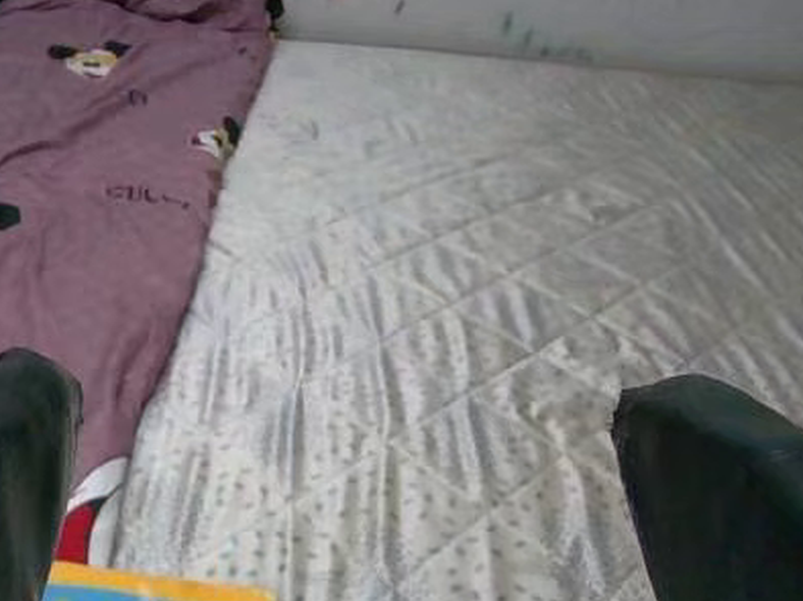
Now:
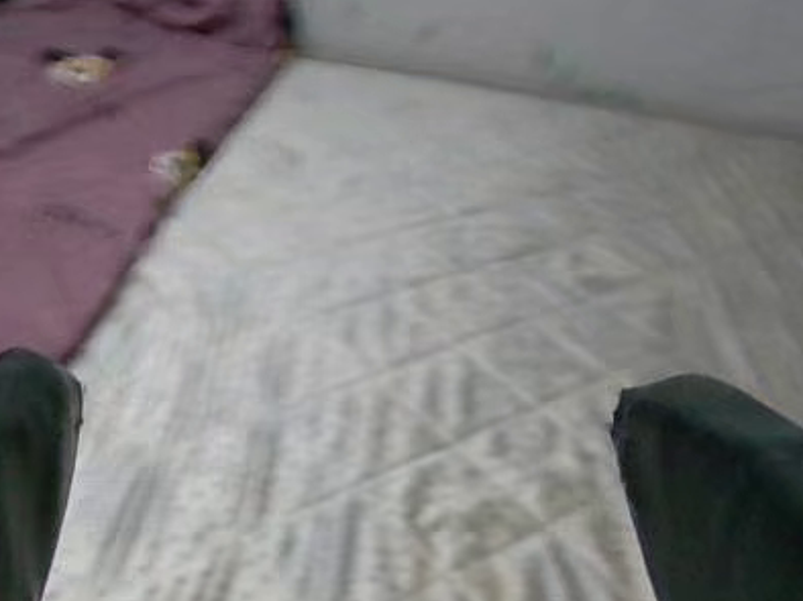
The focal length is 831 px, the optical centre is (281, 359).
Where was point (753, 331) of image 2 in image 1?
[743, 240]
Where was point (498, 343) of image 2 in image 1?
[543, 269]
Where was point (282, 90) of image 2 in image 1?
[277, 70]
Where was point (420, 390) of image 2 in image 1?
[493, 311]
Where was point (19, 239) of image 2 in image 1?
[101, 218]
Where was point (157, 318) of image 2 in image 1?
[247, 276]
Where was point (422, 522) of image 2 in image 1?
[533, 414]
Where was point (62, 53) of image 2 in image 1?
[69, 50]
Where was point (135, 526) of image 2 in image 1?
[300, 444]
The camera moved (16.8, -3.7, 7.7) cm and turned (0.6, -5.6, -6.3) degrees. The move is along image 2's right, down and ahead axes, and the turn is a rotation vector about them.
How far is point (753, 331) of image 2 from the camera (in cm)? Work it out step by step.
Same point in image 1: (743, 240)
Lens distortion: small
With the camera's turn undone = (743, 240) rotated by (-0.6, 5.6, 6.3) degrees = (866, 301)
Shift in x = 866 − 753 = 113 px
Pixels from centre = 866 − 281 = 585 px
Depth = (focal length × move right − pixels from centre × move ahead) ÷ shift = (831 × 16.8 − 585 × 7.7) ÷ 113 = (13960.8 − 4504.5) ÷ 113 = 9456.3 ÷ 113 = 83.7 cm
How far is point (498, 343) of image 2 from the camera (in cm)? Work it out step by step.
Same point in image 1: (543, 269)
Lens distortion: small
With the camera's turn undone = (543, 269) rotated by (-0.6, 5.6, 6.3) degrees = (643, 310)
Shift in x = 643 − 498 = 145 px
Pixels from centre = 643 − 281 = 362 px
Depth = (focal length × move right − pixels from centre × move ahead) ÷ shift = (831 × 16.8 − 362 × 7.7) ÷ 145 = (13960.8 − 2787.4) ÷ 145 = 11173.4 ÷ 145 = 77.1 cm
